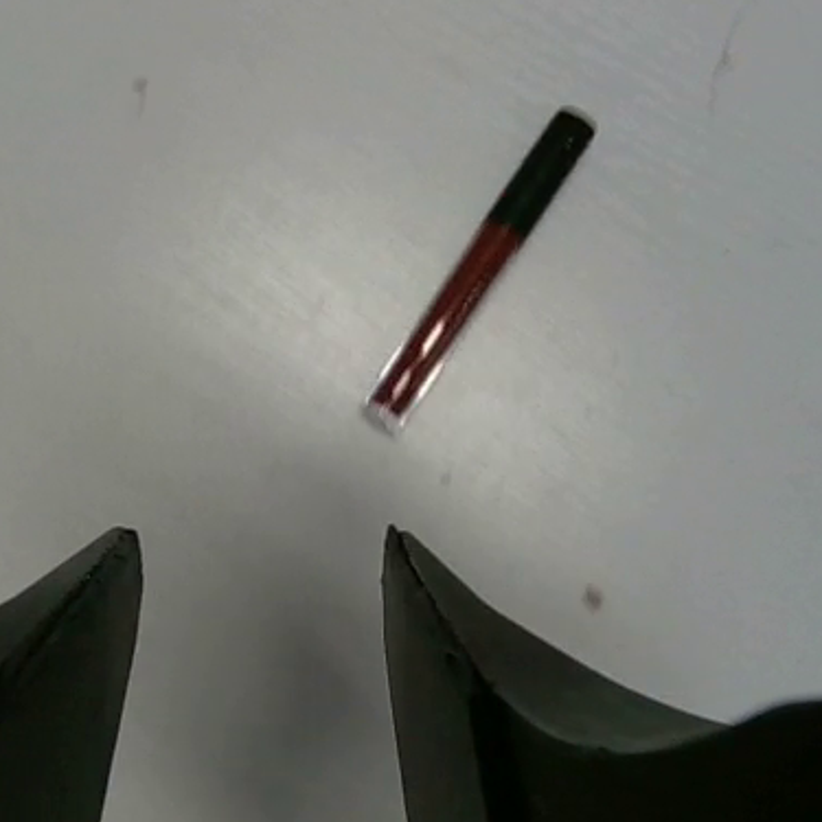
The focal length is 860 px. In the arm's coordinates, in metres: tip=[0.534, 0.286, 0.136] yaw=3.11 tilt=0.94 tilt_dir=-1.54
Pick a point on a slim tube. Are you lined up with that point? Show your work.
Slim tube: pixel (551, 158)
Spot straight below the gripper: (310, 527)
Offset right in the picture: about 0.070 m
Offset up in the picture: about 0.106 m
Picture right, in the arm's axes = (cos(yaw), sin(yaw)) = (cos(3.11), sin(3.11)) = (-1.000, 0.032)
Picture up, in the arm's axes = (-sin(yaw), cos(yaw)) = (-0.032, -1.000)
Move = offset right * picture right + offset up * picture up = 0.070 * (-1.000, 0.032) + 0.106 * (-0.032, -1.000) = (-0.073, -0.104) m
Goal = tip + move = (0.534, 0.286) + (-0.073, -0.104) = (0.461, 0.182) m
Distance to move = sqrt((-0.073)^2 + (-0.104)^2) = 0.127 m
Lined up (within 0.02 m)? 0.127 >= 0.02, so no
